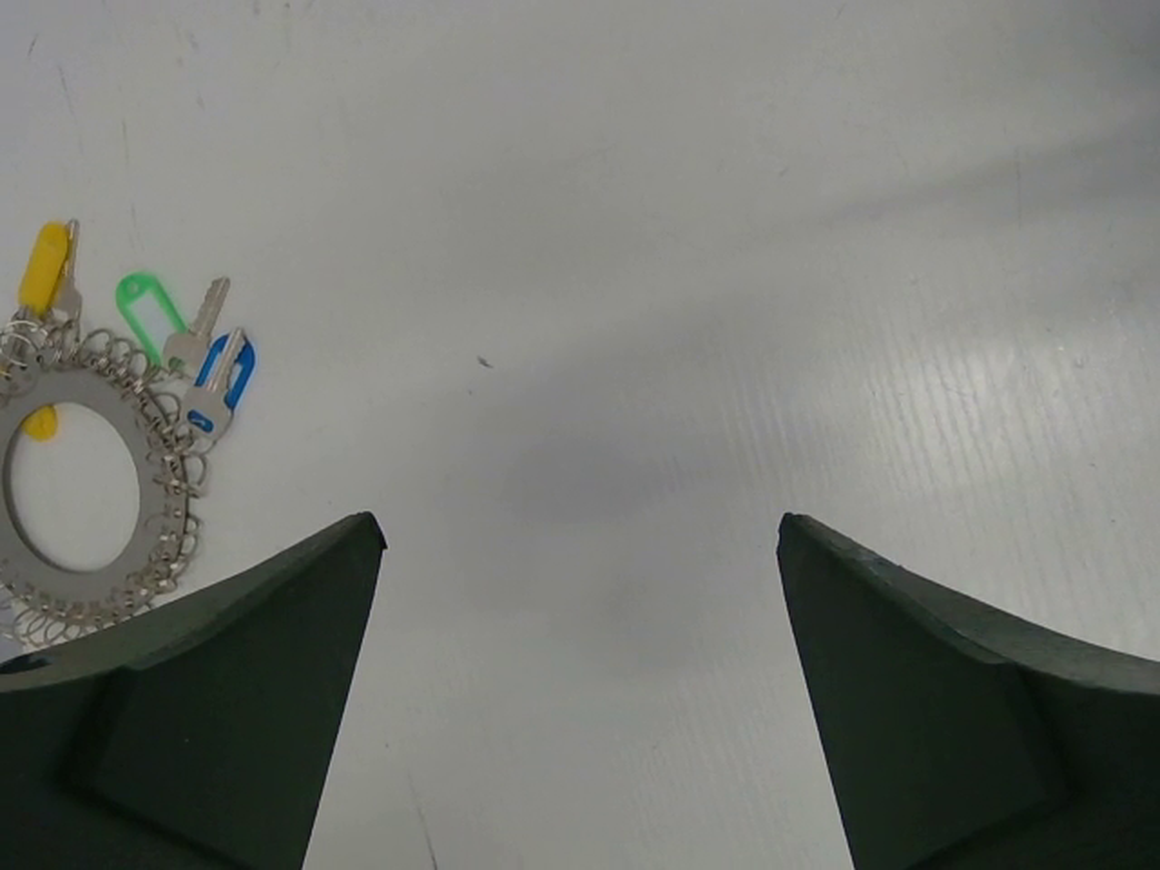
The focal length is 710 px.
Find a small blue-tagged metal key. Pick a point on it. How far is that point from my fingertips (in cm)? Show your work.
Where the fingertips would meet: pixel (576, 528), depth ≈ 14.9 cm
Small blue-tagged metal key: pixel (211, 399), depth ≈ 32.5 cm
Forward = object depth - fingertip depth = 32.5 - 14.9 = 17.6 cm
Right of the fingertips ≈ -17.0 cm
Down from the fingertips ≈ -3.9 cm
Distance = √(forward² + right² + down²) = √(17.6² + (-17.0)² + (-3.9)²) = 24.8 cm
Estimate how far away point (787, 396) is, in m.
0.261
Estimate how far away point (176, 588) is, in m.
0.341
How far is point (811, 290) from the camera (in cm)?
25.6
